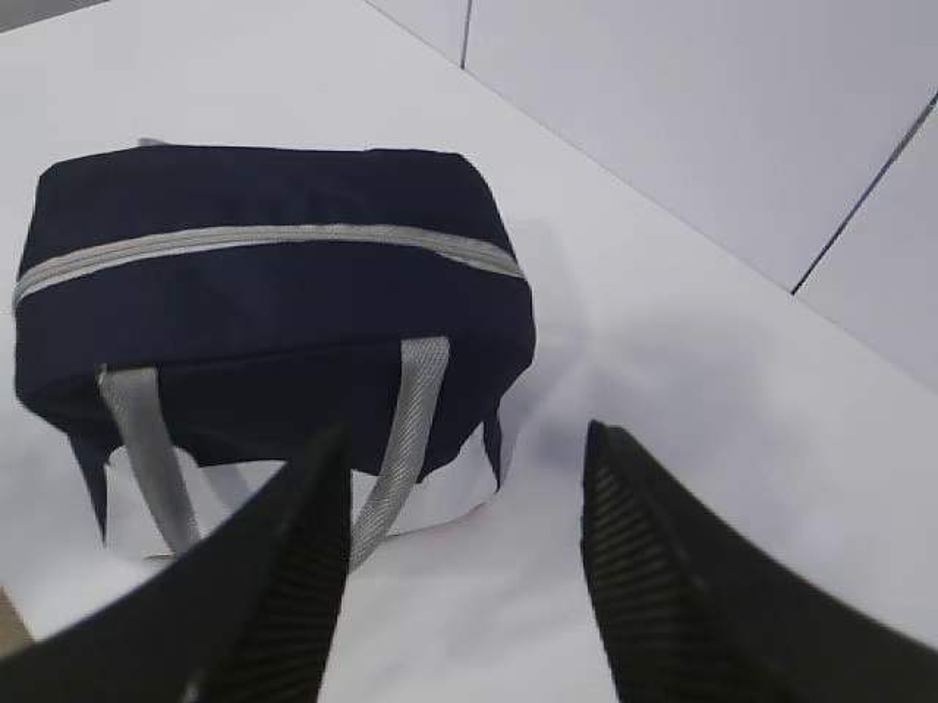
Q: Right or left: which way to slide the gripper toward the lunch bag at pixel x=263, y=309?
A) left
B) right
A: A
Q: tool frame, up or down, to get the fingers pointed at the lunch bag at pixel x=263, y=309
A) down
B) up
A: A
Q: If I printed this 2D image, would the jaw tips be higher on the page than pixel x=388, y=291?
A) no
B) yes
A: A
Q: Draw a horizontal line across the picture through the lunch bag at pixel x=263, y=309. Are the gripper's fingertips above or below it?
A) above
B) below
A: B
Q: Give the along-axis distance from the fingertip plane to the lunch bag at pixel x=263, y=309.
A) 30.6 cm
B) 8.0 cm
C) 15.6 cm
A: C
